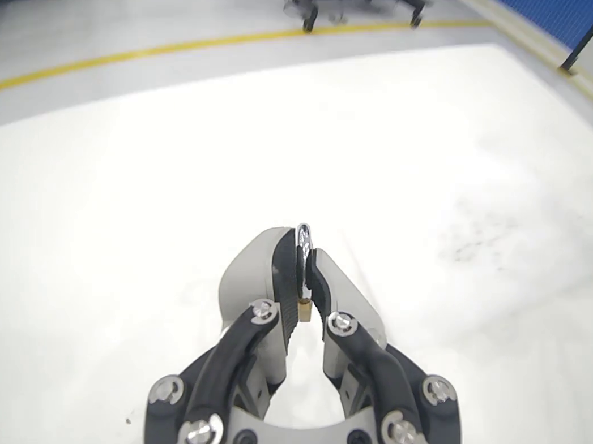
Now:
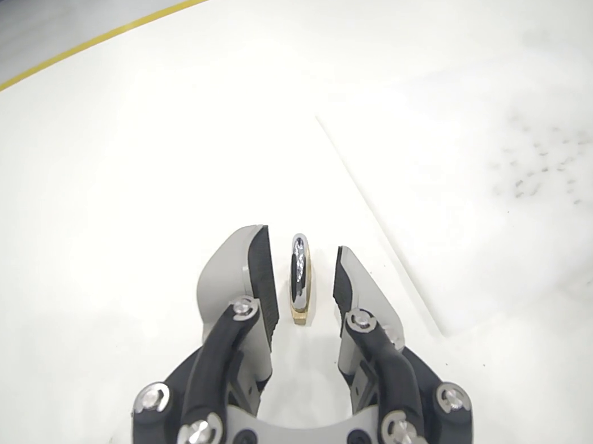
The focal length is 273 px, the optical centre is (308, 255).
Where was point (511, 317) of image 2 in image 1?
[444, 346]
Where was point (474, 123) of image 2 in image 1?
[432, 203]
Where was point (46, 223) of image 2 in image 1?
[91, 228]
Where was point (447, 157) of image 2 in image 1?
[410, 225]
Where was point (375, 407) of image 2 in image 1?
on the gripper
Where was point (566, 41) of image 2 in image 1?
[511, 147]
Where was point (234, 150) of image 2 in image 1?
[253, 195]
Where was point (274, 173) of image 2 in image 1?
[283, 218]
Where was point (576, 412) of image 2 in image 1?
[489, 424]
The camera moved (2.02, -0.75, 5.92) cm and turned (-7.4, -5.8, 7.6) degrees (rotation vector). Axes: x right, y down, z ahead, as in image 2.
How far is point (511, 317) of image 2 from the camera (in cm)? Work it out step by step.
In image 1: (444, 346)
Lens distortion: too large to triangulate
Estimated depth ~ 17.1 cm
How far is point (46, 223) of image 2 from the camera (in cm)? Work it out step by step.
In image 1: (91, 228)
Lens distortion: too large to triangulate
Estimated depth ~ 18.7 cm
